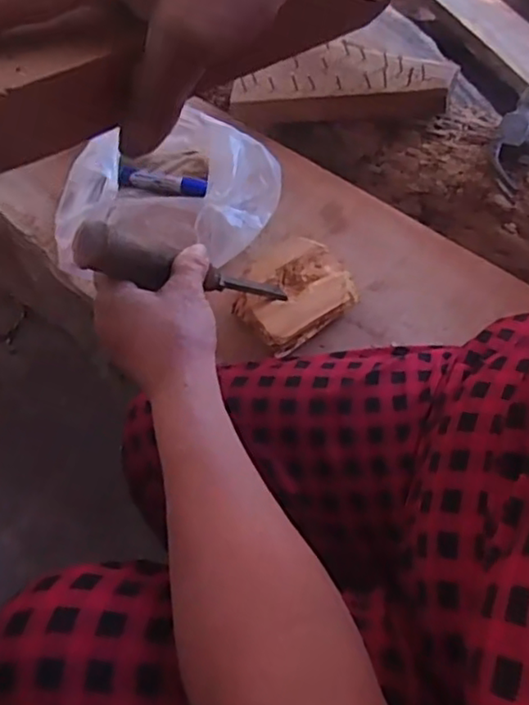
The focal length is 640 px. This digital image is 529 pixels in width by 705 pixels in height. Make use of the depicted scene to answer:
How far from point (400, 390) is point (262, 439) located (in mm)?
104

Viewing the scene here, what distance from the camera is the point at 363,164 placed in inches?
27.82

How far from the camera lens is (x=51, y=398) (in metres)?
0.951

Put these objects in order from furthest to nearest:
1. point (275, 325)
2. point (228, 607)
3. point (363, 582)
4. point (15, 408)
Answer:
point (15, 408) > point (275, 325) > point (363, 582) > point (228, 607)

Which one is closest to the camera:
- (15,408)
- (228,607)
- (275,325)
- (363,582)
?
(228,607)

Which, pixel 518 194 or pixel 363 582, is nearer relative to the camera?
pixel 363 582

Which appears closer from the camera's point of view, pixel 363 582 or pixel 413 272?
pixel 363 582

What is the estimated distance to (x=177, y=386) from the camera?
365 millimetres

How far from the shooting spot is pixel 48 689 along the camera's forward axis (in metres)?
0.295

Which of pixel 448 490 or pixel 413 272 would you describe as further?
pixel 413 272

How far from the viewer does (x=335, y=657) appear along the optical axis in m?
0.274

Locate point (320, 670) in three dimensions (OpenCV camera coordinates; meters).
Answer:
(0.022, 0.124, 0.263)

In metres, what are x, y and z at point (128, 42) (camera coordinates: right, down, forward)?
(-0.053, -0.121, 0.242)

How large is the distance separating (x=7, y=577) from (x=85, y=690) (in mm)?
673

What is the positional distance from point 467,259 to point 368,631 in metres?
0.389

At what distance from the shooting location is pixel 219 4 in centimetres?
22.3

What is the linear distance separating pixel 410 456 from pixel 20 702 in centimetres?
25.5

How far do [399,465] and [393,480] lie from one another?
1.3 centimetres

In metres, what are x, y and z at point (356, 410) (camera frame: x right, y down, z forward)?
(0.065, 0.040, 0.453)

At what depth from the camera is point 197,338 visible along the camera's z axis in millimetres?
388

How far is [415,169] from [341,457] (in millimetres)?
368

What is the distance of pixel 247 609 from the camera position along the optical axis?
10.94 inches

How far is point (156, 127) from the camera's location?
25.4 cm
